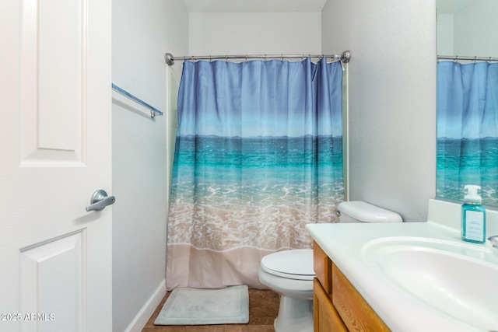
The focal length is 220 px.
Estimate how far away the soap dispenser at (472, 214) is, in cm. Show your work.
Opposite edges: (473, 184), (473, 242)
Physical size ≈ 17.6 cm
Size in pixels = 242 − 184 = 58 px
Distance from the camera = focal length × physical size ÷ size in pixels = 220 × 17.6 ÷ 58 = 66.8 cm
